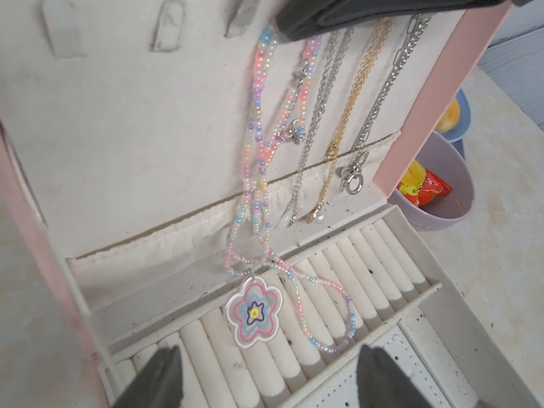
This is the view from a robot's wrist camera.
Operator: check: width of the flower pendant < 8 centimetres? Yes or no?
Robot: Yes.
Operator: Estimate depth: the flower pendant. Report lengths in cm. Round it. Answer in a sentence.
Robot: From the lens, the flower pendant is about 20 centimetres away.
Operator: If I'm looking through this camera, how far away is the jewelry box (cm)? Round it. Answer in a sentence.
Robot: In camera coordinates, the jewelry box has a depth of 8 centimetres.
